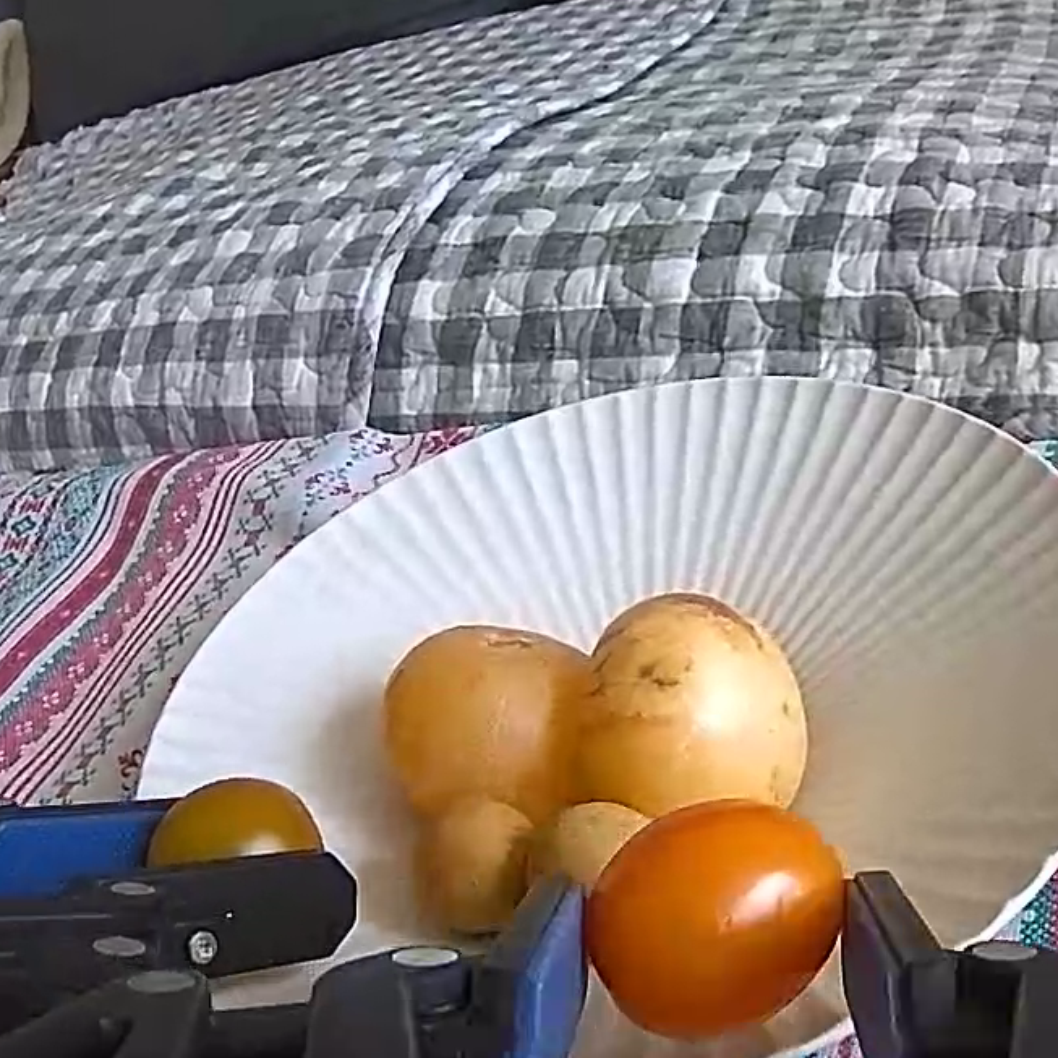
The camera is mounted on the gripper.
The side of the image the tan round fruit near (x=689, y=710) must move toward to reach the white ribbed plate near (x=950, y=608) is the right.
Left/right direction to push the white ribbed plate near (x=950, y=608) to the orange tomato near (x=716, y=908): left.
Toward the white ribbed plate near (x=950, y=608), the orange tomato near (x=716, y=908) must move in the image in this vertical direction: up.
